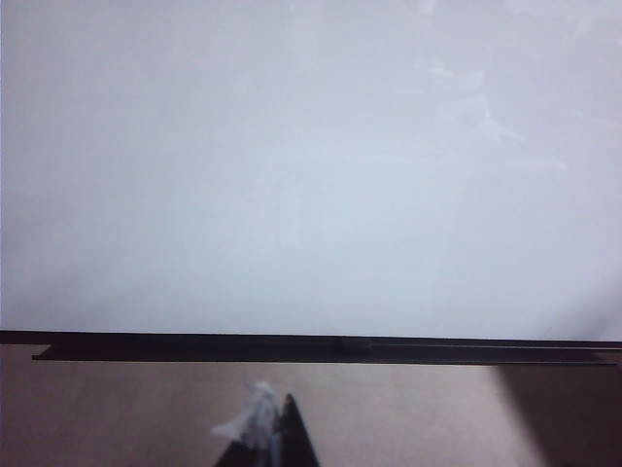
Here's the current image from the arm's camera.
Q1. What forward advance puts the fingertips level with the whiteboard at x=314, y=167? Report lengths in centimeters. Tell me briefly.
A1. Along the tool axis, the whiteboard at x=314, y=167 sits beyond the tool tip by 31.7 centimeters.

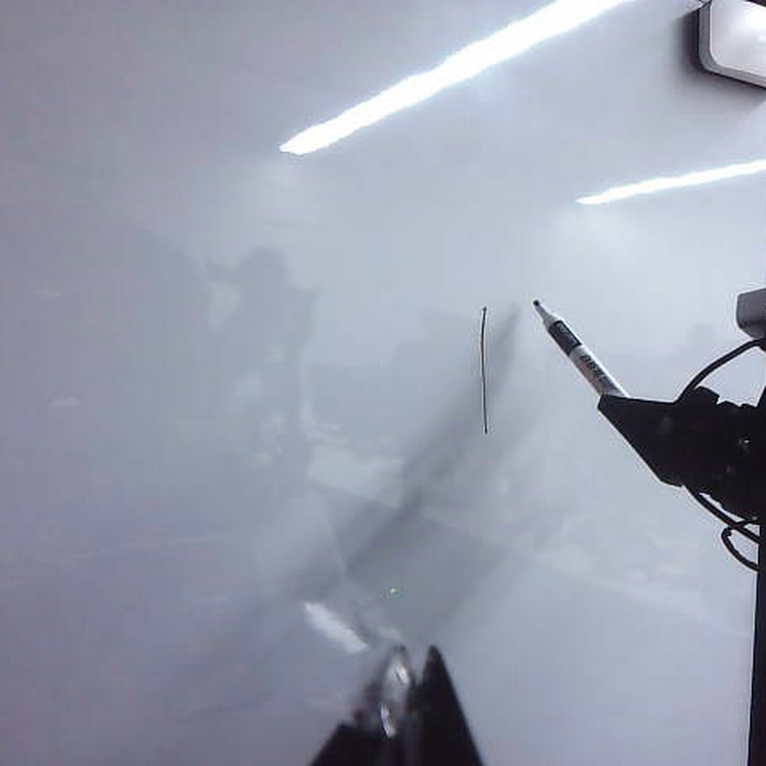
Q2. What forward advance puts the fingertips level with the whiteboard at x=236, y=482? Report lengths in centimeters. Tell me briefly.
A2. Along the tool axis, the whiteboard at x=236, y=482 sits beyond the tool tip by 30.3 centimeters.

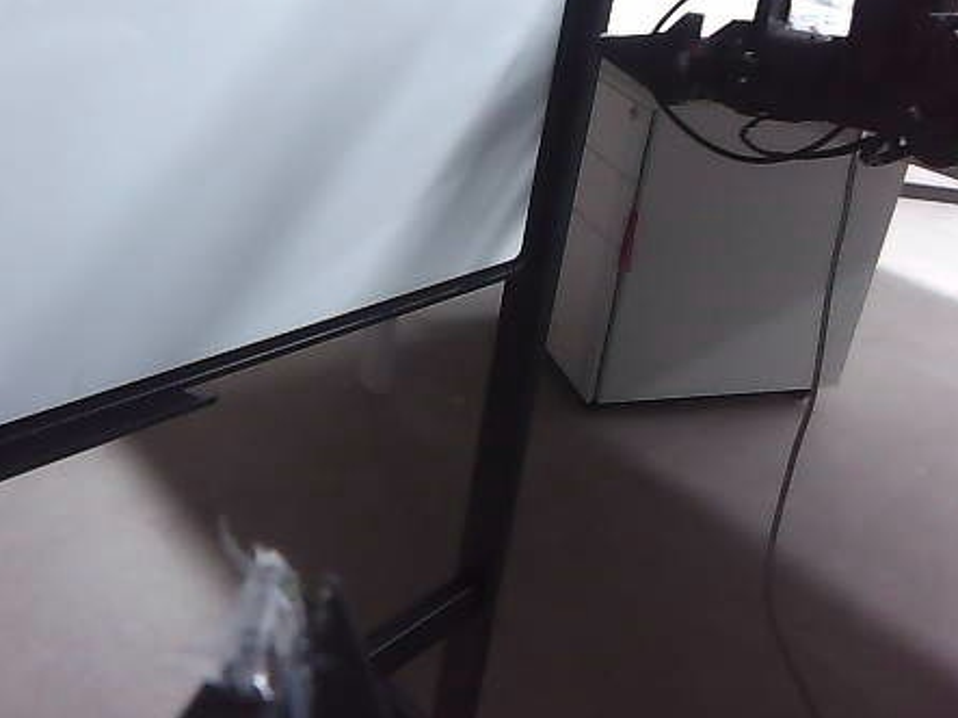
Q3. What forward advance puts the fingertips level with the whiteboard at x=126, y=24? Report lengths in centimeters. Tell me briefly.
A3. Along the tool axis, the whiteboard at x=126, y=24 sits beyond the tool tip by 39.6 centimeters.

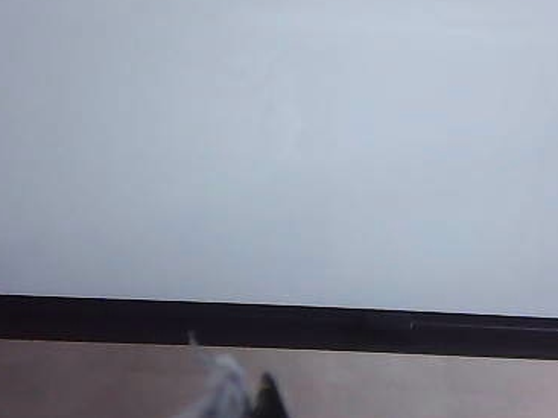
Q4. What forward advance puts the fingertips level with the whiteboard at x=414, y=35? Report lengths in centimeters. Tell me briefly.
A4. Along the tool axis, the whiteboard at x=414, y=35 sits beyond the tool tip by 31.5 centimeters.

